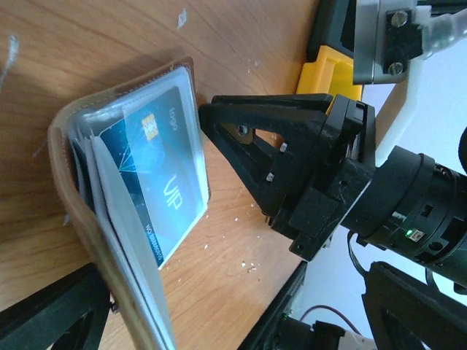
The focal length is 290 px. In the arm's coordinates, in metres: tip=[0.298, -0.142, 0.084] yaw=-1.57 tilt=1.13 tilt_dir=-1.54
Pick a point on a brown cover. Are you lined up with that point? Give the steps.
Brown cover: pixel (86, 226)
Where the gripper would land if lowered straight down: (82, 227)
Gap right in the image ≈ -0.022 m
Gap up in the image ≈ 0.024 m
Image right, in the arm's axes = (cos(yaw), sin(yaw)) = (cos(-1.57), sin(-1.57)) = (0.001, -1.000)
Image up, in the arm's axes = (-sin(yaw), cos(yaw)) = (1.000, 0.001)
Move = gap right × image right + gap up × image up = -0.022 × (0.001, -1.000) + 0.024 × (1.000, 0.001) = (0.024, 0.022) m
New position = tip + move = (0.298, -0.142) + (0.024, 0.022) = (0.322, -0.120) m
Length of the move = √(0.024² + 0.022²) = 0.033 m
Lined up (within 0.02 m)? 0.033 ≥ 0.02, so no
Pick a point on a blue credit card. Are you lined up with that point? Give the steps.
Blue credit card: pixel (148, 144)
Where the gripper would land if lowered straight down: (82, 227)
Gap right in the image ≈ 0.029 m
Gap up in the image ≈ 0.032 m
Image right, in the arm's axes = (cos(yaw), sin(yaw)) = (cos(-1.57), sin(-1.57)) = (0.001, -1.000)
Image up, in the arm's axes = (-sin(yaw), cos(yaw)) = (1.000, 0.001)
Move = gap right × image right + gap up × image up = 0.029 × (0.001, -1.000) + 0.032 × (1.000, 0.001) = (0.032, -0.029) m
New position = tip + move = (0.298, -0.142) + (0.032, -0.029) = (0.330, -0.171) m
Length of the move = √(0.032² + (-0.029)²) = 0.043 m
Lined up (within 0.02 m)? 0.043 ≥ 0.02, so no
